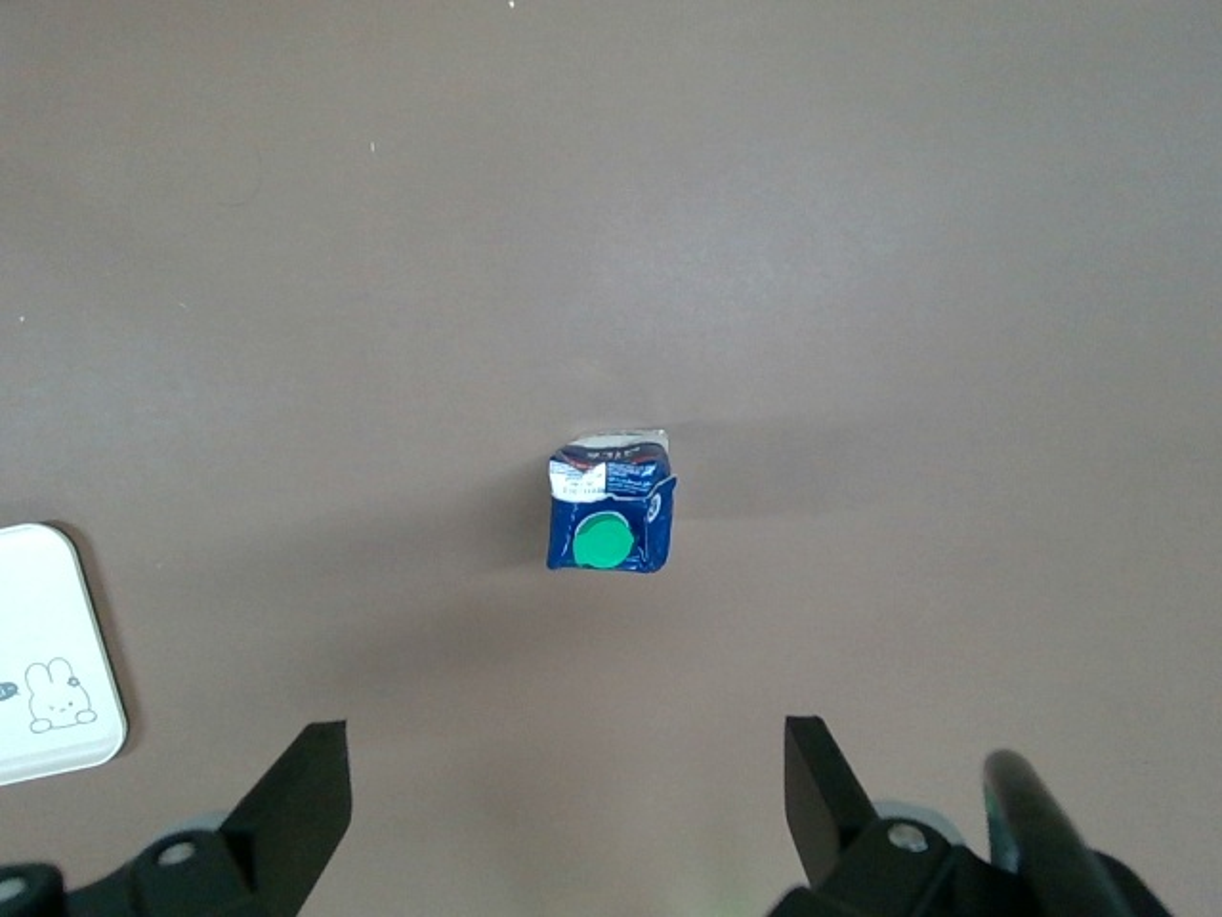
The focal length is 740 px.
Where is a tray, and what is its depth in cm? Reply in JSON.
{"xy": [50, 631], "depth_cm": 63.5}
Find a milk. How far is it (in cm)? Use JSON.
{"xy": [606, 511], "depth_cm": 42.4}
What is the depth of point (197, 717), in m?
0.654
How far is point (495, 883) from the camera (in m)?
0.673
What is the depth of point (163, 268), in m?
0.605
